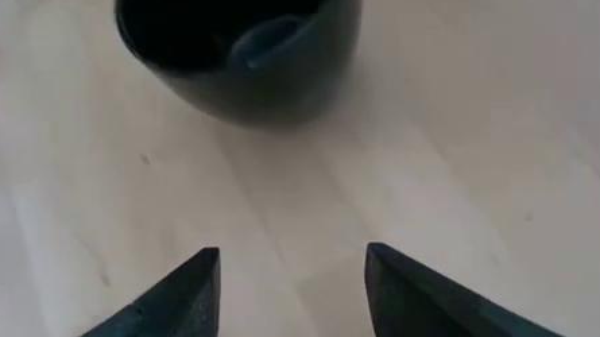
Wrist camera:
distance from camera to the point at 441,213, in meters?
0.213
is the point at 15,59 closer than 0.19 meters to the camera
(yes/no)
no
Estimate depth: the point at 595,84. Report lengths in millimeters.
220
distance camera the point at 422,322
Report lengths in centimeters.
7.9
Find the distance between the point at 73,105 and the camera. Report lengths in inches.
11.5
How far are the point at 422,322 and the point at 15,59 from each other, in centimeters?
36.7
